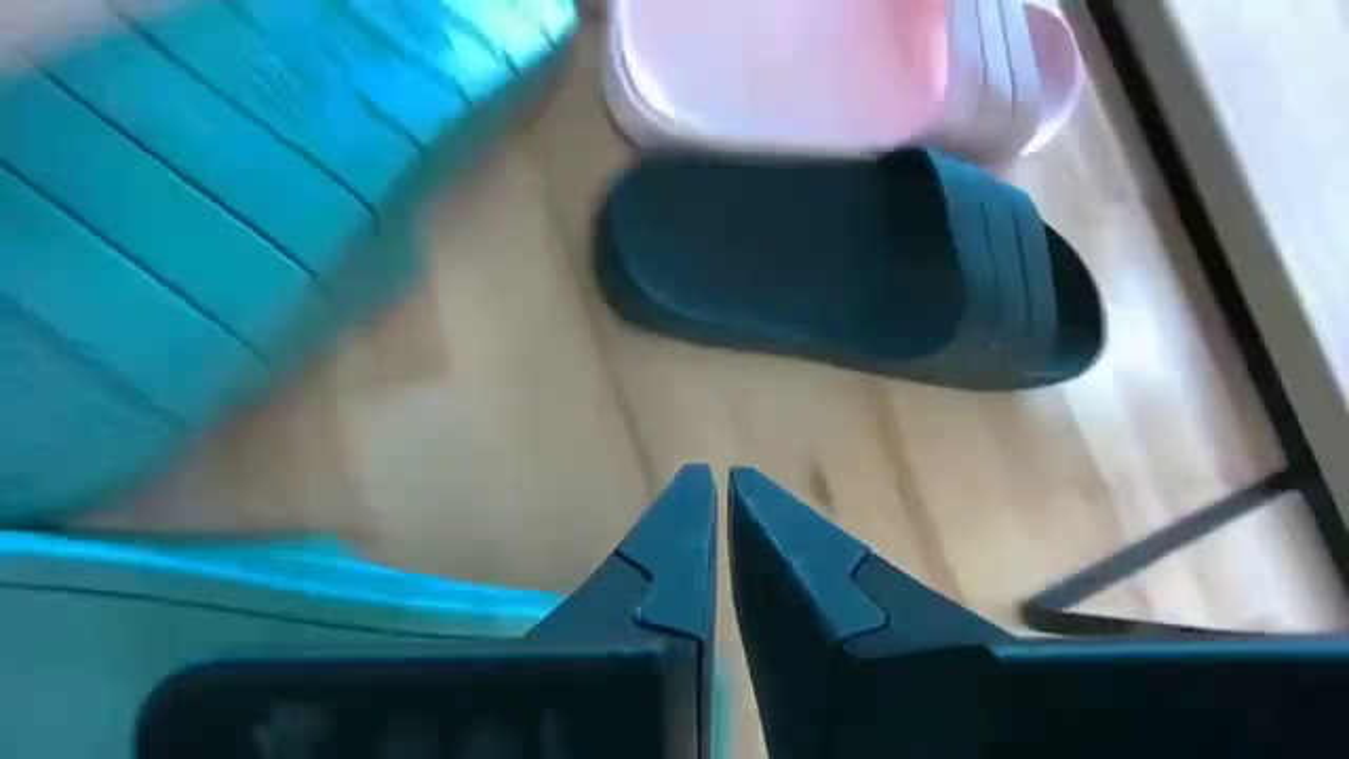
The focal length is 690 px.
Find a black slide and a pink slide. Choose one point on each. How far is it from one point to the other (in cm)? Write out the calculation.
Black slide: pixel (882, 264), depth ~ 28.9 cm
Pink slide: pixel (823, 76), depth ~ 30.5 cm
Difference across the image ~ 8.9 cm
Depth difference = 30.5 - 28.9 = 1.6 cm
Straight-line distance = sqrt(difference across the image**2 + depth difference**2) = sqrt(8.9**2 + 1.6**2) = 9.0 cm
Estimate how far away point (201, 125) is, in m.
0.189
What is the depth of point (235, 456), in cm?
22.9
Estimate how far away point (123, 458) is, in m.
0.162
